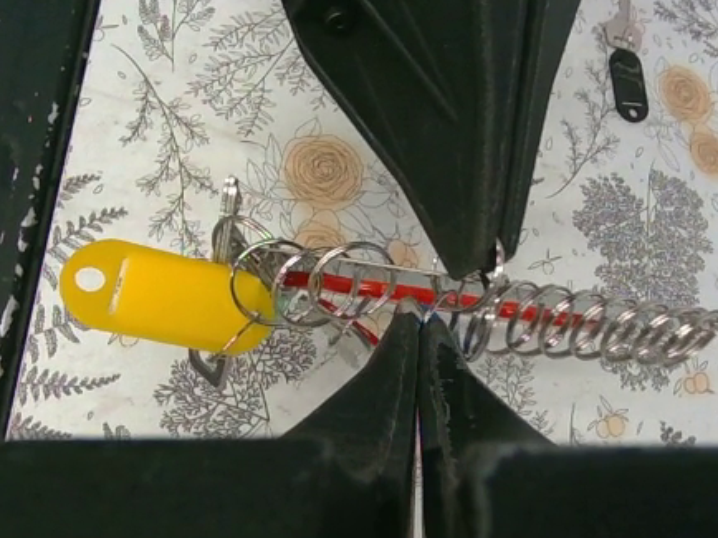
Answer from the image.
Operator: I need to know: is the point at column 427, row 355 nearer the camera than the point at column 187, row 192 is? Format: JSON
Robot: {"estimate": true}
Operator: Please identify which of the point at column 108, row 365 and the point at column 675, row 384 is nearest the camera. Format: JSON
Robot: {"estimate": "point at column 108, row 365"}
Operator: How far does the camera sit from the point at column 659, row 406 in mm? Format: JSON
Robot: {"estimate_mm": 321}
